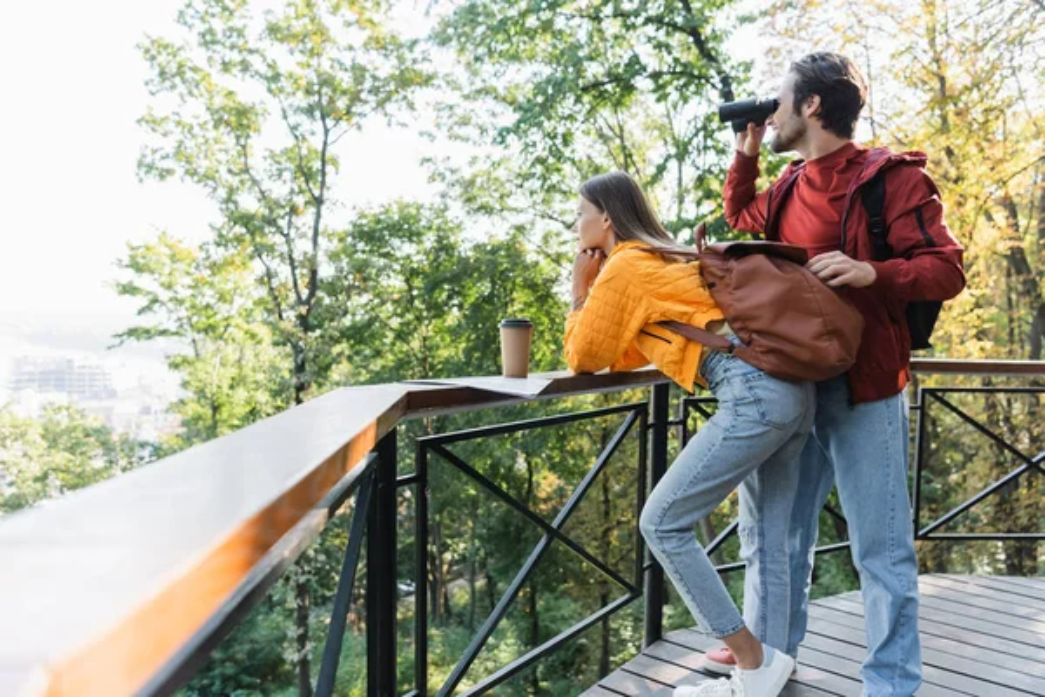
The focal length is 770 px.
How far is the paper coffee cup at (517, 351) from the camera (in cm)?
191.7
